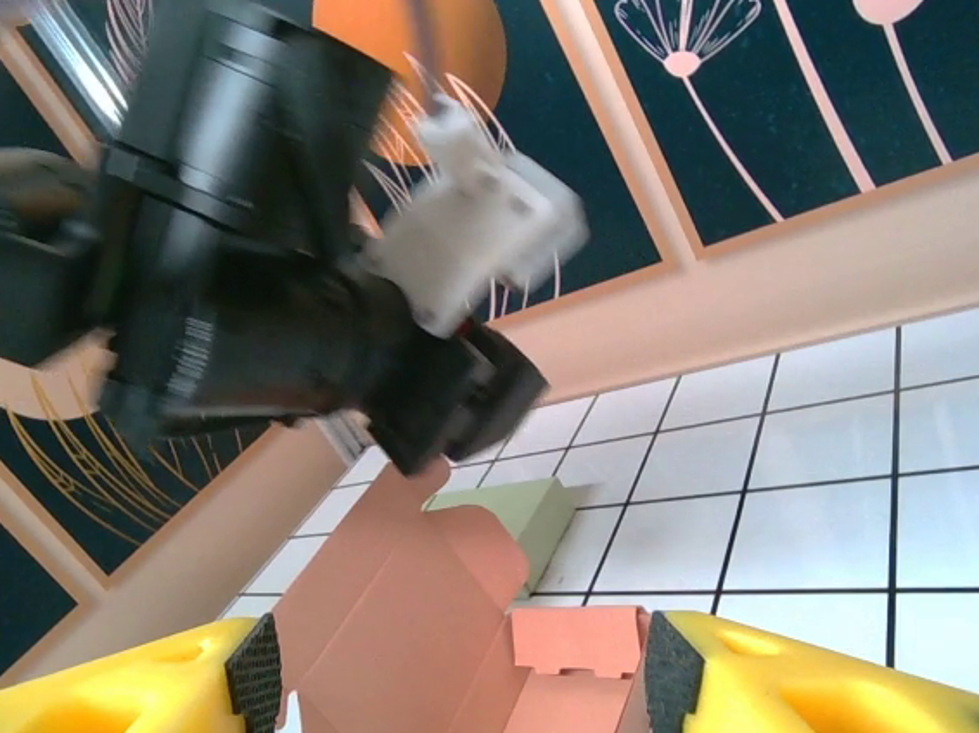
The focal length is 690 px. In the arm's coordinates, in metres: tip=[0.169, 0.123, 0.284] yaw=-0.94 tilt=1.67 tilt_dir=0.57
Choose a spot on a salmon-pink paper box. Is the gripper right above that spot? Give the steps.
Salmon-pink paper box: pixel (443, 697)
Where the gripper would land: below the image
Error right in the image ≈ -0.128 m
Error up in the image ≈ 0.242 m
Image right, in the arm's axes = (cos(yaw), sin(yaw)) = (cos(-0.94), sin(-0.94)) = (0.590, -0.808)
Image up, in the arm's axes = (-sin(yaw), cos(yaw)) = (0.808, 0.590)
Move = error right × image right + error up × image up = -0.128 × (0.590, -0.808) + 0.242 × (0.808, 0.590) = (0.120, 0.246) m
Goal = tip + move = (0.169, 0.123) + (0.120, 0.246) = (0.289, 0.369) m
Distance to move = √(0.120² + 0.246²) = 0.274 m
Lined up (within 0.02 m)? 0.274 ≥ 0.02, so no
